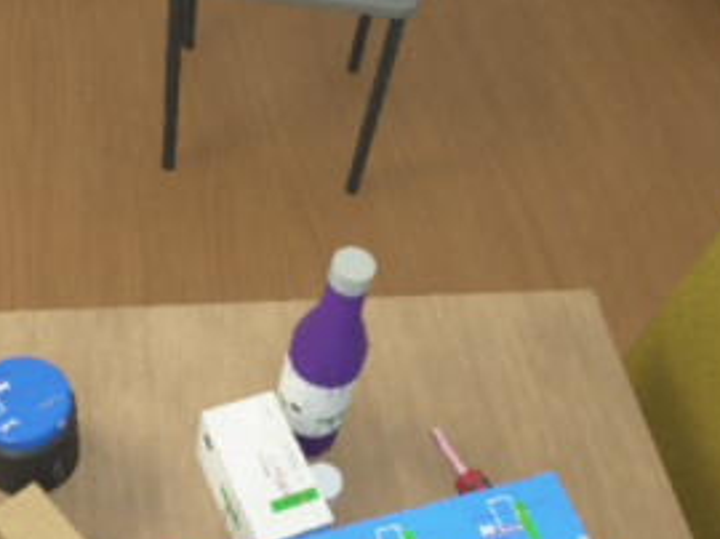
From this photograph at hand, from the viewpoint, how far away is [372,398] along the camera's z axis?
34.41 inches

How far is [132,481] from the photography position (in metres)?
0.77

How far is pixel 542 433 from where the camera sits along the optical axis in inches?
34.95

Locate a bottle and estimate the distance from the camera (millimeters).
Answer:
[326,356], 709 millimeters

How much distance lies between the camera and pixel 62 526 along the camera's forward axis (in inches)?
26.81

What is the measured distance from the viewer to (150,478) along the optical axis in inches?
30.67
